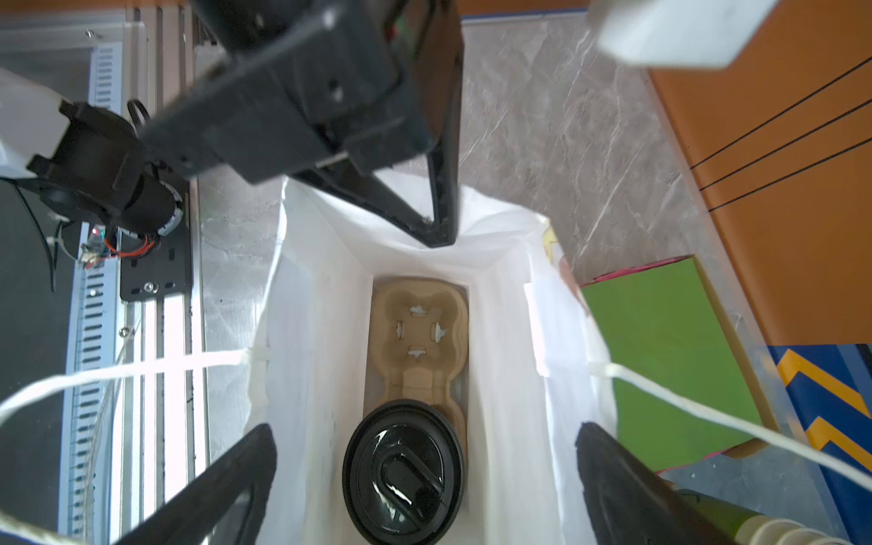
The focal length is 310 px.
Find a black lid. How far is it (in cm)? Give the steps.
Position in the image: (404, 479)
Opposite edges: (342, 472), (464, 472)
Apparent span = 464 - 342 = 122 px
Physical span ~ 8.9 cm
Depth = focal length * physical span / apparent span = 310 * 8.9 / 122 = 22.6 cm
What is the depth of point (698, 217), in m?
0.474
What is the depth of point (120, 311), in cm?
34.9
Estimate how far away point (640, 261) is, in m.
0.444
